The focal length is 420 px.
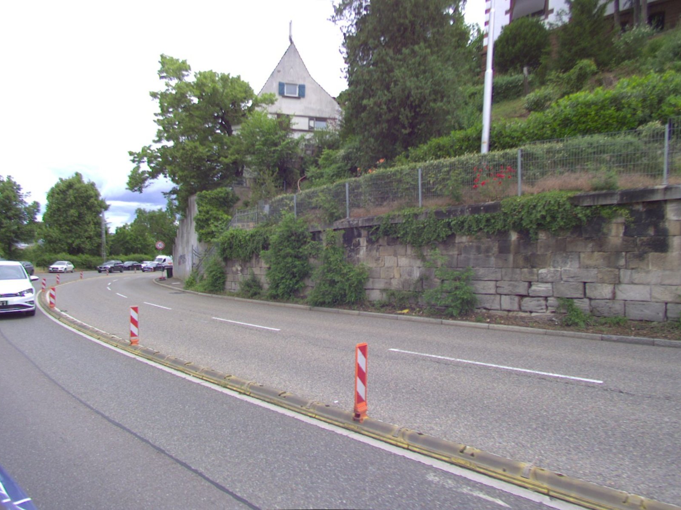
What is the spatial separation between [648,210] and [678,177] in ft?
2.84

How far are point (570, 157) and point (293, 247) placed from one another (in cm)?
832

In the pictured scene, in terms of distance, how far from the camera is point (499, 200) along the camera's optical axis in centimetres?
990

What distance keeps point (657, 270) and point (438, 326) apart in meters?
4.27

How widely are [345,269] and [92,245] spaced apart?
6309 centimetres

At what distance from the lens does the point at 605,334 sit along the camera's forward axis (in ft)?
26.4

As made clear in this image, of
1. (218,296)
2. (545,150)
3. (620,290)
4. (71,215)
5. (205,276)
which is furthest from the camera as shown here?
(71,215)

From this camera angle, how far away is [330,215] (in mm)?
13034

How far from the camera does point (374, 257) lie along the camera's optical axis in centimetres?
1212

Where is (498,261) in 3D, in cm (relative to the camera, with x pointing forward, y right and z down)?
(972, 356, 13)

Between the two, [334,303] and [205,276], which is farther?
[205,276]

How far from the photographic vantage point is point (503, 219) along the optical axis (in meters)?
9.49

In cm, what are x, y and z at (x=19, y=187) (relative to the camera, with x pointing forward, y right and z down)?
(4802, -3745, -763)

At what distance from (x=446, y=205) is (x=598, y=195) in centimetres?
343

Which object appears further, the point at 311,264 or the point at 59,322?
the point at 311,264

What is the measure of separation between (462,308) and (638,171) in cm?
442

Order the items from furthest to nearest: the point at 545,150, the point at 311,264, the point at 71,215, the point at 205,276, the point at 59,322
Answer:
1. the point at 71,215
2. the point at 205,276
3. the point at 311,264
4. the point at 59,322
5. the point at 545,150

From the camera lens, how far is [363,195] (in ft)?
43.4

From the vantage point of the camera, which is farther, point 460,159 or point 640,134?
point 460,159

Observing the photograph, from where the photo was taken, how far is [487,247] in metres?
9.92

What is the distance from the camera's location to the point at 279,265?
48.7 feet

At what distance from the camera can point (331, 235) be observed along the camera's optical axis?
1257cm

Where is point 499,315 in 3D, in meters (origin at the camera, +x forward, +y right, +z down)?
(9.70, 3.57, 1.34)
